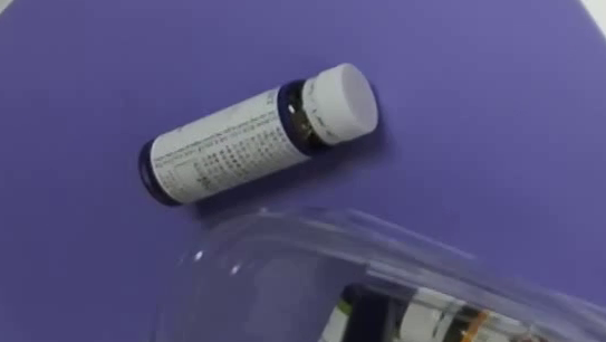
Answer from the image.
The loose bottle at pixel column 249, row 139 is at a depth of 266 mm.
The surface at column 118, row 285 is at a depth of 322 mm.
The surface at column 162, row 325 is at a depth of 311 mm.
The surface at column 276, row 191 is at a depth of 287 mm.
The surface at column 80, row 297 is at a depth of 332 mm.
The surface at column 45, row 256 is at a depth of 342 mm.
